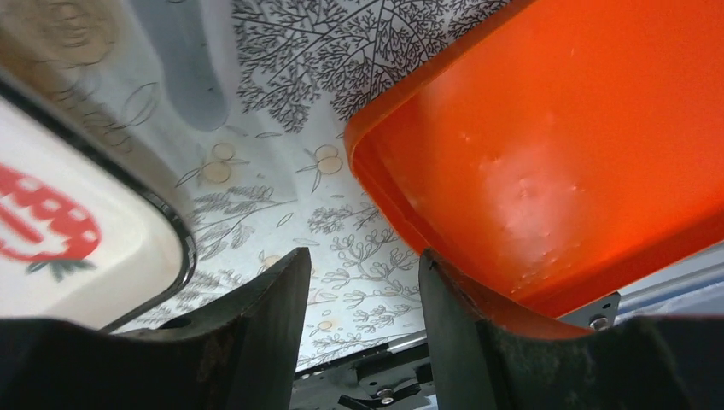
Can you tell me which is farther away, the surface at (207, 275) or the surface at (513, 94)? The surface at (207, 275)
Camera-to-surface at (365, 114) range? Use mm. 143 mm
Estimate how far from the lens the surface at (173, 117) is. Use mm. 136 mm
